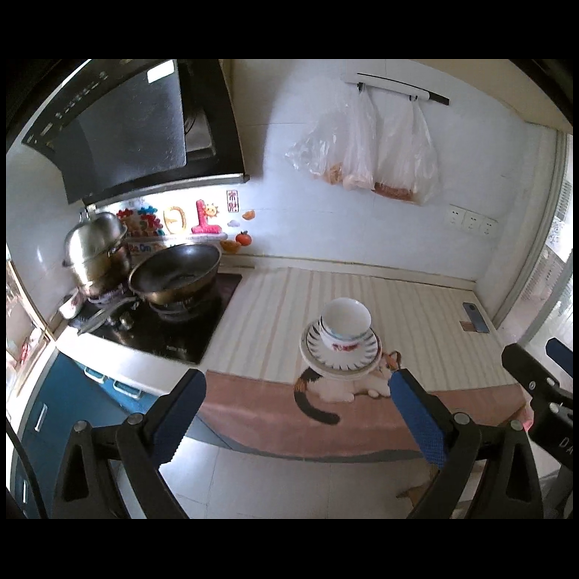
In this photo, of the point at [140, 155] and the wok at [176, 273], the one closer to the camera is the point at [140, 155].
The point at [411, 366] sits 0.49 metres from the camera.
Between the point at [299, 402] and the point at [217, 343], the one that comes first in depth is the point at [299, 402].
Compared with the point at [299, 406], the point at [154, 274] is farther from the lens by 0.20 metres.
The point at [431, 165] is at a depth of 0.46 metres.
